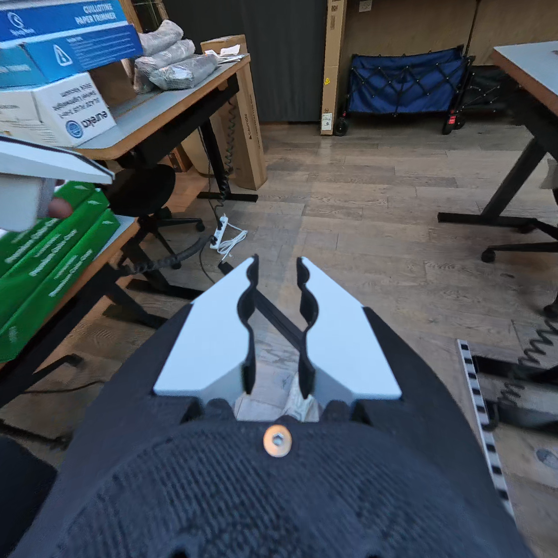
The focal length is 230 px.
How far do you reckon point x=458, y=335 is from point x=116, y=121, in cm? 166.3 cm
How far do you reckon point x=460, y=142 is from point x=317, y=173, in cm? 143.9 cm
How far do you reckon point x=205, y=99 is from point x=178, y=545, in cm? 144.6 cm
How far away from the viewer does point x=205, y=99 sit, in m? 1.117 m
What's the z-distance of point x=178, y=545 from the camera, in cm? 3.7 cm
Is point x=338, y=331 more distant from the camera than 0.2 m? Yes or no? No
